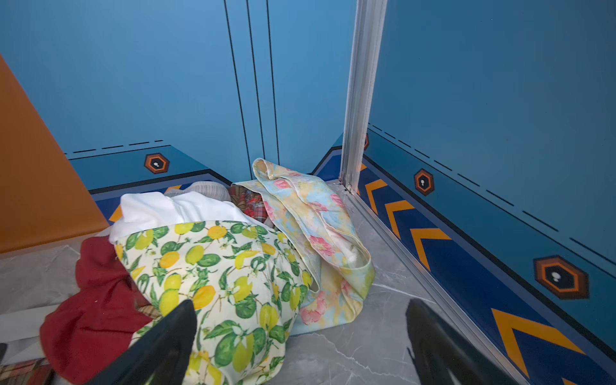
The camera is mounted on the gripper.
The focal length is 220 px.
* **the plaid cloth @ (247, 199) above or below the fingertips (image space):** above
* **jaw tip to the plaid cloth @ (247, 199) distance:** 0.33 metres
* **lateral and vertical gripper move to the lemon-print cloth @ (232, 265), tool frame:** left: 0.07 metres / down: 0.09 metres
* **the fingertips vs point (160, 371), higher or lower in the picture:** higher
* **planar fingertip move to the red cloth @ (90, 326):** left: 0.25 metres / down: 0.17 metres
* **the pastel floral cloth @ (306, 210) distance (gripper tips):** 0.29 metres
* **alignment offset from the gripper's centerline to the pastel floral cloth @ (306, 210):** right: 0.01 metres / down: 0.12 metres
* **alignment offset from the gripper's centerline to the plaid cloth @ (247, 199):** left: 0.10 metres / down: 0.12 metres
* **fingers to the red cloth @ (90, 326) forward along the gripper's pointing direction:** 0.10 metres
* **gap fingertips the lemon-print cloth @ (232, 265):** 0.16 metres
